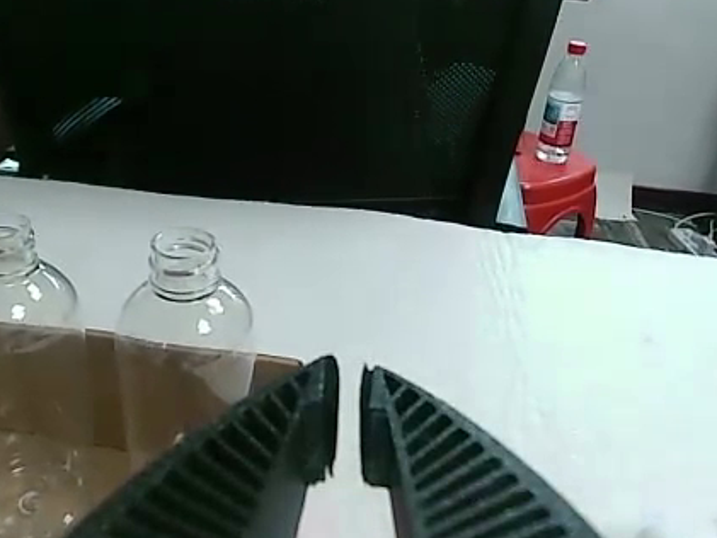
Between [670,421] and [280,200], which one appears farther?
[280,200]

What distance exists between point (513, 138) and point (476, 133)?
0.031 meters

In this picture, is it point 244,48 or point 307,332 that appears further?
point 244,48

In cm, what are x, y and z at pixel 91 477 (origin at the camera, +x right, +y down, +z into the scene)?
(-9.4, 7.4, 27.6)

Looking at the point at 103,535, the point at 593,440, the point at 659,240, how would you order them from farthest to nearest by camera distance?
the point at 659,240, the point at 593,440, the point at 103,535

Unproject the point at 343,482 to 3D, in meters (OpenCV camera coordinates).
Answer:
(-0.006, 0.081, 0.294)

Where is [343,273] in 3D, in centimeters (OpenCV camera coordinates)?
(-0.8, 0.2, 42.2)

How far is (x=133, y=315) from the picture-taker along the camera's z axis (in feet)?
0.718

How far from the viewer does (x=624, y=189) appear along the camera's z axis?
2.257m

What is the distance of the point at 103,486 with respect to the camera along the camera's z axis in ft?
0.918

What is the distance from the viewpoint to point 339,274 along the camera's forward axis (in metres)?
0.420

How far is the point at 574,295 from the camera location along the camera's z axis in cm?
42.6

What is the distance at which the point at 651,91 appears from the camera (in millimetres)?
2111

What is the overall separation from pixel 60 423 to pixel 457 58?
1.403 feet

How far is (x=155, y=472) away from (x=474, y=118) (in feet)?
1.816

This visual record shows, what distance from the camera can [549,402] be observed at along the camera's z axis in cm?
34.5

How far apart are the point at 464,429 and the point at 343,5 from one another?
475 mm

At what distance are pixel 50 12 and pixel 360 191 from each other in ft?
0.929

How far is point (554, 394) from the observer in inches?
13.84

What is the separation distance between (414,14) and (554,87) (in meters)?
0.907

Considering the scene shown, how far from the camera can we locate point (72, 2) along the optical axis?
0.576 m

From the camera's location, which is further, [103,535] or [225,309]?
[225,309]

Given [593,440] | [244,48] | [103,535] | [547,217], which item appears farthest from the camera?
[547,217]
